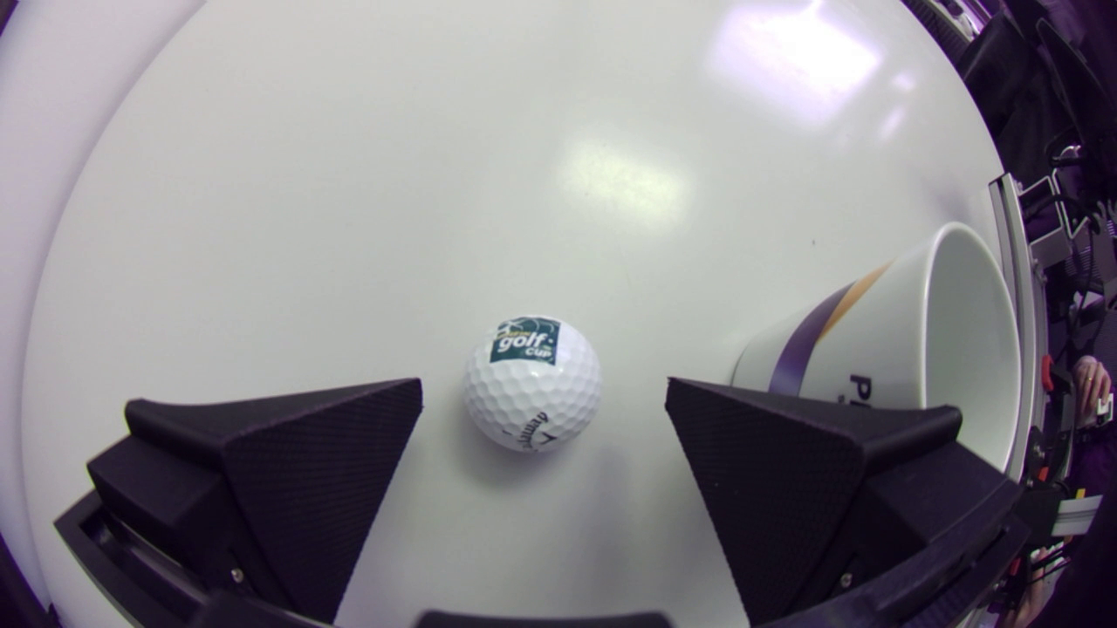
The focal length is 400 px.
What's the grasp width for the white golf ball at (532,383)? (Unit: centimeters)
Maybe 3.9 cm.
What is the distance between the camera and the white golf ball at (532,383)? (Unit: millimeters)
That's 104 mm.
